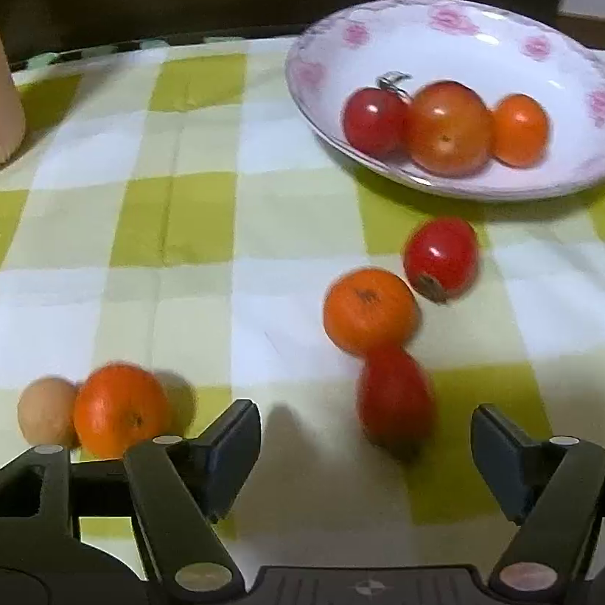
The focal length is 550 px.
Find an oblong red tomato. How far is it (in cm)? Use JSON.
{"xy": [394, 394], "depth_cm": 17.2}
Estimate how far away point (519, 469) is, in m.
0.105
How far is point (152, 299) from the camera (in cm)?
21.3
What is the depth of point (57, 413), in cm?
15.8
